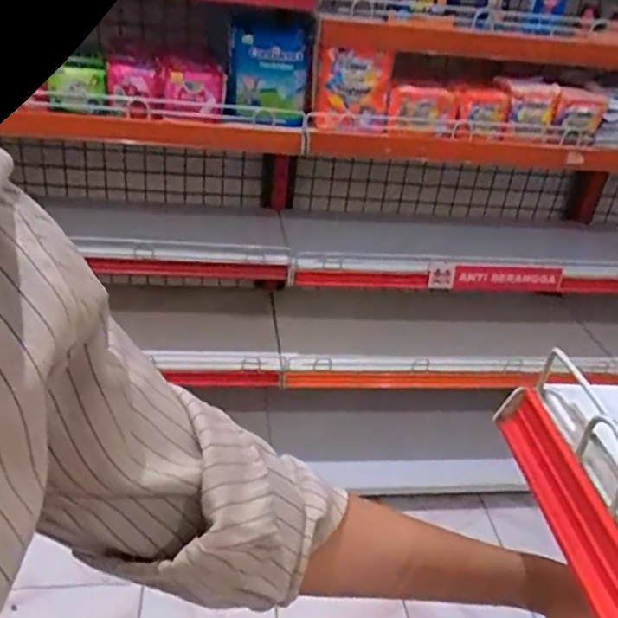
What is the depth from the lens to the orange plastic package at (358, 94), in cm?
124.1
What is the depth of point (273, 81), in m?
1.175
